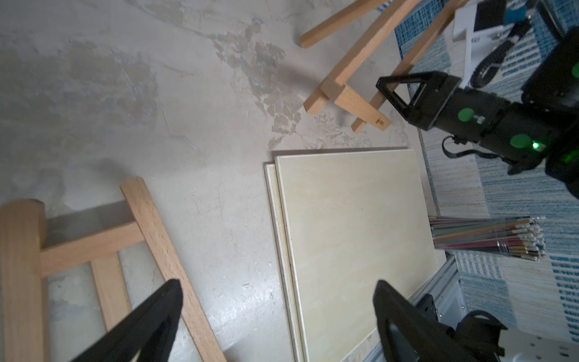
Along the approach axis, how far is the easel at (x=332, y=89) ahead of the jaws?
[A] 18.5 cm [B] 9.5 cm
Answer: A
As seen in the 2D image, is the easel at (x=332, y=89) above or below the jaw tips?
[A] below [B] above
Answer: B
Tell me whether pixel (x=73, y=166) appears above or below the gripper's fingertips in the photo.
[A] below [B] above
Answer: B
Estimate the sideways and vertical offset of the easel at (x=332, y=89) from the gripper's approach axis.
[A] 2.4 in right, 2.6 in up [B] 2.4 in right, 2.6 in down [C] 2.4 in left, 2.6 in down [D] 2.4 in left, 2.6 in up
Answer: A
